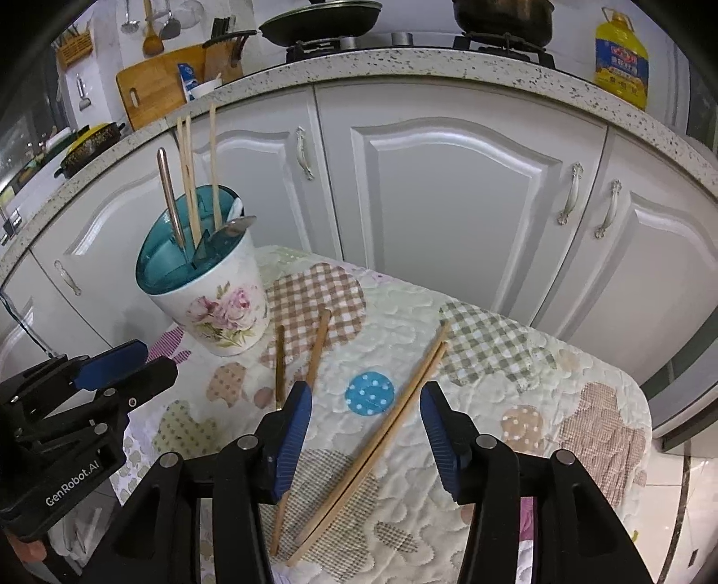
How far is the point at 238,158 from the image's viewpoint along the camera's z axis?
0.491 metres

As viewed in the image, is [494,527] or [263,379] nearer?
[494,527]

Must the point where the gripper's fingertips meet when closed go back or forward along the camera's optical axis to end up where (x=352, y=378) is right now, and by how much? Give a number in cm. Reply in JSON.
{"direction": "forward", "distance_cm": 11.4}

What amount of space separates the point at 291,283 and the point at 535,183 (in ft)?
1.222

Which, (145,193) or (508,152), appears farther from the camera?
(145,193)

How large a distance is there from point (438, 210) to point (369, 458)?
1.286 ft

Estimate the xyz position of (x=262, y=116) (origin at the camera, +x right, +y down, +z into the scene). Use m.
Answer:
(-0.184, -0.375, 0.388)

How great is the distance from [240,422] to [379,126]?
431mm

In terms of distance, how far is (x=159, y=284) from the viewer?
0.699ft

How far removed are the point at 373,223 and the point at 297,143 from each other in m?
0.211

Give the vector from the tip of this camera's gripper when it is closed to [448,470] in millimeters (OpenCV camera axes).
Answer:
(27, 12, -53)

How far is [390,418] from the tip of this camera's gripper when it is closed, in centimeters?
9.5

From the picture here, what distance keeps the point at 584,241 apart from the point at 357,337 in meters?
0.398

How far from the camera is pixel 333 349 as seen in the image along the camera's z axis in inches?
10.38

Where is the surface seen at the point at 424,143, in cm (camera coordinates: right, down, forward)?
(9.3, -26.1, 34.5)

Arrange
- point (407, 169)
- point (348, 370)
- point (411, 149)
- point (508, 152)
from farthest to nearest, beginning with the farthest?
1. point (407, 169)
2. point (411, 149)
3. point (508, 152)
4. point (348, 370)

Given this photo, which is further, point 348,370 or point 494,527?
point 348,370

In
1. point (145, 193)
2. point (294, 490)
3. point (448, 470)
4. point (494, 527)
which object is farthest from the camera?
point (145, 193)

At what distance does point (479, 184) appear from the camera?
14.09 inches

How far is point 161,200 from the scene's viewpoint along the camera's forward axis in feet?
1.751

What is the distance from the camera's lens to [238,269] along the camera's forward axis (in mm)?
211

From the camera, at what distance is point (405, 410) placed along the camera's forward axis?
215 millimetres

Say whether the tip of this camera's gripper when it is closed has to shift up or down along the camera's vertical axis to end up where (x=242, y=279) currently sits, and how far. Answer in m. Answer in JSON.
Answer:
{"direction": "up", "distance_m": 0.071}

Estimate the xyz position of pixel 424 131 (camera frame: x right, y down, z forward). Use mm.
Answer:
(92, -273, 330)

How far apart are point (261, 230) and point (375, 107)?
0.447 metres

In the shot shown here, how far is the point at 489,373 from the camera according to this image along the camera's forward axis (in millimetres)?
229

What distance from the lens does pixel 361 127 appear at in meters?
0.361
